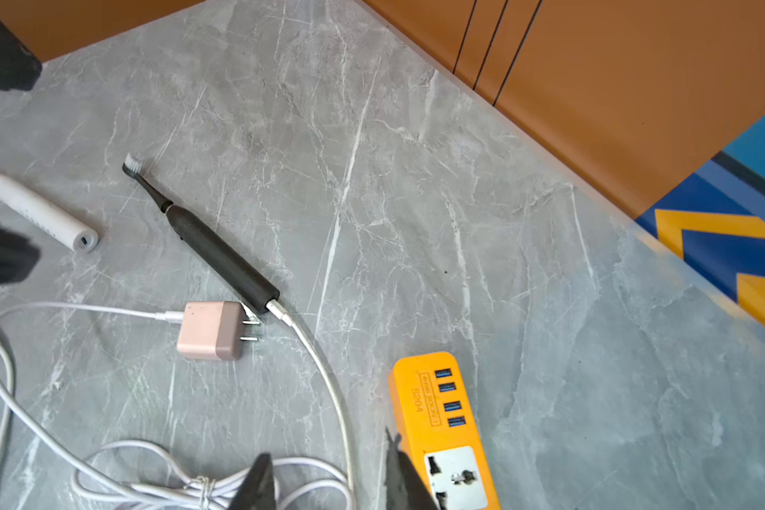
### How far past the fingertips, in the pointing direction, is the pink adapter at (x=207, y=330)? (Unit: centimeters) Number only.
17

### How should I move, left or right, to get my gripper in line with the pink adapter at (x=207, y=330)?
left

### whats the distance to the black electric toothbrush at (x=218, y=257) from the gripper fingers
(Unit: centimeters) Number only.
26

